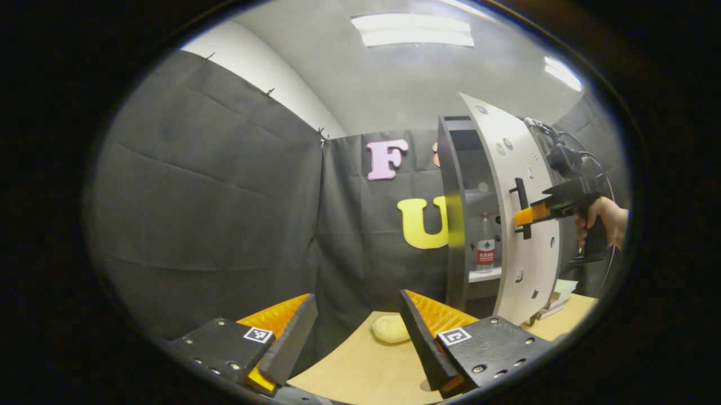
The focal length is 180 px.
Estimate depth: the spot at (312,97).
190.1 cm

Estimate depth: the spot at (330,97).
206.3 cm

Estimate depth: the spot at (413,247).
94.0 cm

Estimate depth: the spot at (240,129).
66.2 cm

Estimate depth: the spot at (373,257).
99.6 cm

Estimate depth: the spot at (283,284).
80.2 cm

